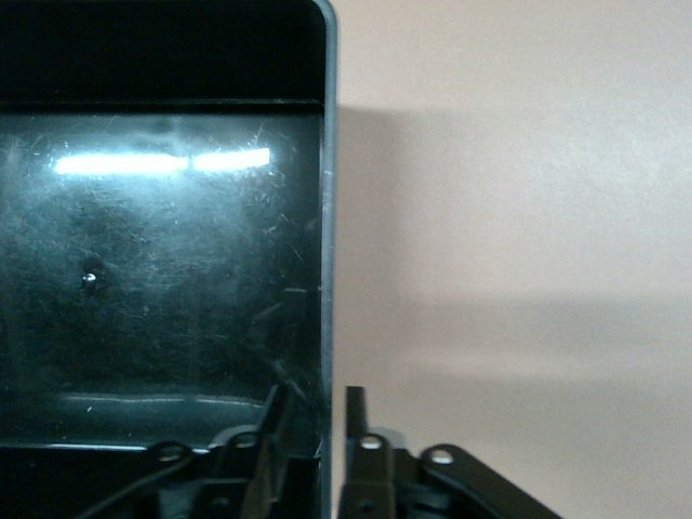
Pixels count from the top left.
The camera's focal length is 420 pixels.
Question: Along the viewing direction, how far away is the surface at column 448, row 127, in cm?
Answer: I'd estimate 24.5 centimeters.

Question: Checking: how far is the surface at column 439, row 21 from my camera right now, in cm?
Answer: Roughly 24.1 centimeters from the viewpoint.

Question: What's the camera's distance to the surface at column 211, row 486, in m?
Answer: The camera is 0.095 meters from the surface at column 211, row 486.

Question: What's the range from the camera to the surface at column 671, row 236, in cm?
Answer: It's roughly 24.5 centimeters from the lens.

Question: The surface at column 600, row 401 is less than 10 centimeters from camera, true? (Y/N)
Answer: N.

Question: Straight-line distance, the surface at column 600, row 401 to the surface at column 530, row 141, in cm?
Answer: Straight line: 16.4 centimeters.

